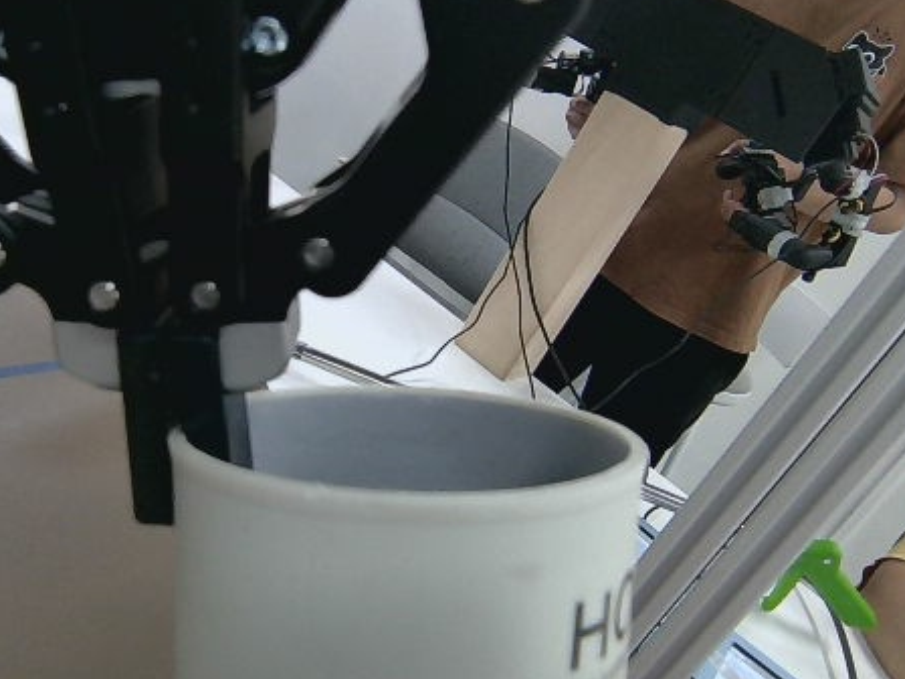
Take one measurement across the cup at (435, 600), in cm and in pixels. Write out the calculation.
True span ≈ 7.2 cm
Edge pixels: (176, 600), (629, 600)
Span in the image = 629 - 176 = 453 px
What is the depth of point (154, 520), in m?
0.17
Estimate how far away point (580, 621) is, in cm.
13.9
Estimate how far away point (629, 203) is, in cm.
120.3
